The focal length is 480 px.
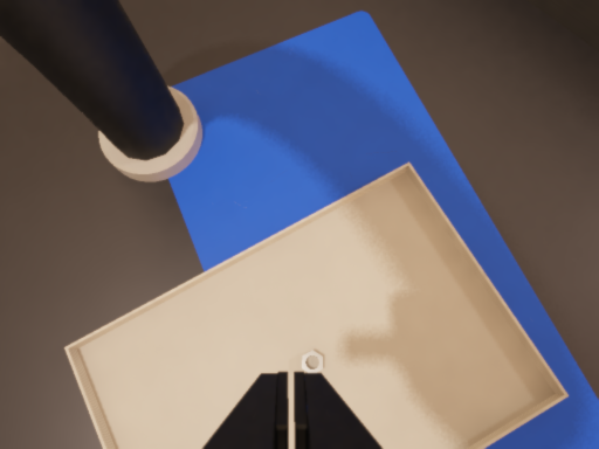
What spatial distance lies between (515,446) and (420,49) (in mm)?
352

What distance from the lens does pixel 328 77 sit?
0.456 metres

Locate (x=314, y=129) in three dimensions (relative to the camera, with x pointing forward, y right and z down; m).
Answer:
(0.441, 0.013, -0.088)

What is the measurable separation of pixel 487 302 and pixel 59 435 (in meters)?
0.355

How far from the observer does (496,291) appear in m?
0.373

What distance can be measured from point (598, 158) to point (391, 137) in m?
0.181

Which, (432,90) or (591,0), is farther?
(591,0)

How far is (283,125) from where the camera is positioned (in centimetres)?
44.3

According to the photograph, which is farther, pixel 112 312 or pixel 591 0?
pixel 591 0

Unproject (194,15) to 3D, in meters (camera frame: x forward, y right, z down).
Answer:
(0.485, -0.106, -0.212)

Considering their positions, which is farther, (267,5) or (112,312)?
(267,5)

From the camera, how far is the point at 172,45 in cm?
47.6

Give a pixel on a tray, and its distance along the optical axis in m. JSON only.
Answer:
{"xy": [341, 304], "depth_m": 0.390}

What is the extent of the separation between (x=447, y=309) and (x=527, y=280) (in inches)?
2.81

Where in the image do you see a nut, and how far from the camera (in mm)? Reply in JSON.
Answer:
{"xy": [304, 360], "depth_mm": 371}

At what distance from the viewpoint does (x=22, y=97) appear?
1.530 ft

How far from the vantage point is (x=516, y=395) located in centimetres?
36.4

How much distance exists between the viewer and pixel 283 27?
47.6cm

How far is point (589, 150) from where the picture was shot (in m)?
0.423
